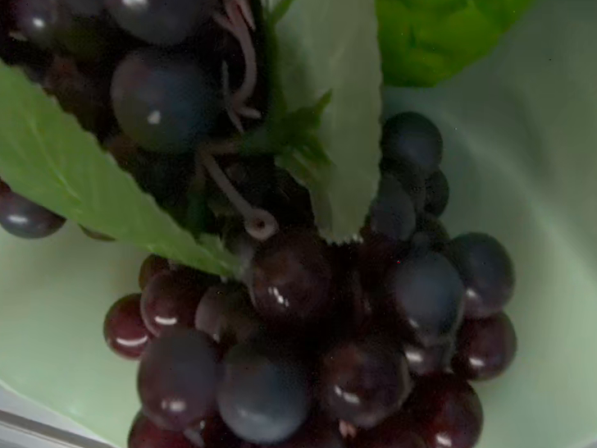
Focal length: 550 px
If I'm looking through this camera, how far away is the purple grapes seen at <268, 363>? By my estimate, the purple grapes seen at <268, 363> are 4.0 in from the camera.
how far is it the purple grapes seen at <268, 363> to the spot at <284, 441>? Between the purple grapes seen at <268, 363> and the spot at <284, 441>, the distance is 0.6 in.
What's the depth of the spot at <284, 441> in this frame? The distance from the camera to the spot at <284, 441> is 4.2 in.
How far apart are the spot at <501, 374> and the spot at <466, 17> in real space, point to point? The distance from the spot at <501, 374> to the spot at <466, 17> is 3.1 in.
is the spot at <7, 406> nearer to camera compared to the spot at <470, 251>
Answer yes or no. no
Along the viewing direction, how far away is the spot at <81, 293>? From the viewpoint of this photo, the spot at <81, 293> is 7.1 in away.
